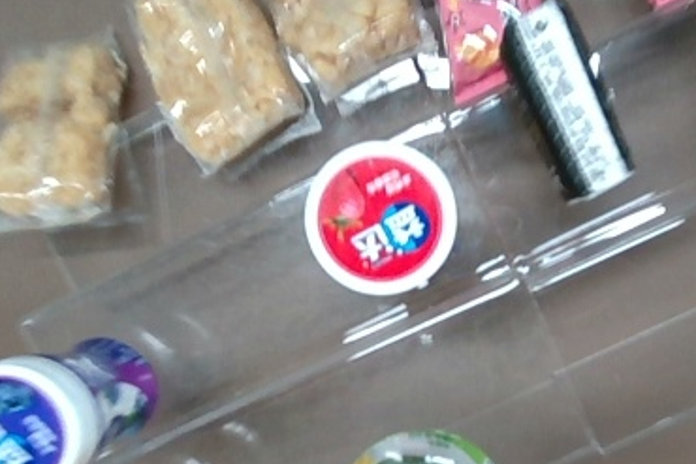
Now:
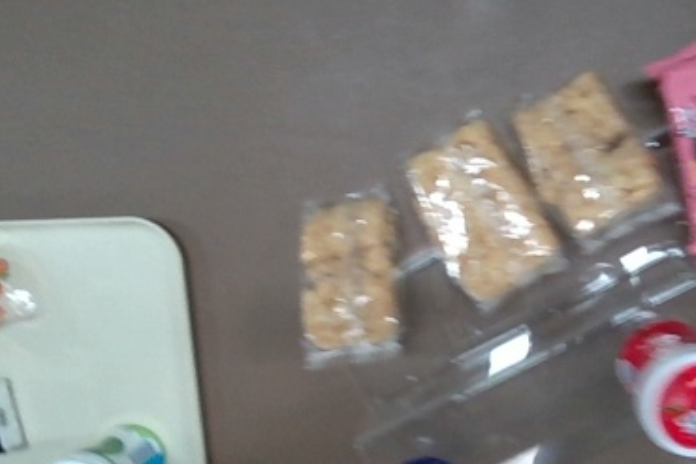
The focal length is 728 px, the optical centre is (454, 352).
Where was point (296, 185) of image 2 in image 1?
[10, 30]
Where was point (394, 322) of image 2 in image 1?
[97, 183]
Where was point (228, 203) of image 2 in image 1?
out of view
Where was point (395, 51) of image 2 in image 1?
out of view
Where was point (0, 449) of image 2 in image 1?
out of view
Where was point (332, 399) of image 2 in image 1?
[51, 300]
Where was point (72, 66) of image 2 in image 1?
out of view
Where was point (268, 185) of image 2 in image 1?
out of view
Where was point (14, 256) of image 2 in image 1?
out of view
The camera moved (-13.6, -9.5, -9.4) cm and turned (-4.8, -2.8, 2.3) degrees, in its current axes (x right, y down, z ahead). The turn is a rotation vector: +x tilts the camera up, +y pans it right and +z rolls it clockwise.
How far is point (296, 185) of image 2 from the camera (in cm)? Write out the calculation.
Match in image 1: (10, 30)
Lens distortion: small
Corrected for the turn = (10, 30) rotated by (4.8, 2.8, -2.3) degrees = (27, -17)
Parallax in x = 27 - 296 = -269 px
Pixels from centre = 27 - 454 = -427 px
Depth = (focal length * move right - pixels from centre * move ahead) / parallax = (728 * (-13.6) - (-427) * (-9.4)) / (-269) = (-9900.8 - 4013.8) / (-269) = -13914.6 / (-269) = 51.7 cm
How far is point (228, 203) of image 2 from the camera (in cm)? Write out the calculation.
Match in image 1: out of view, so can't triangulate
Depth by eye ~ 51.3 cm
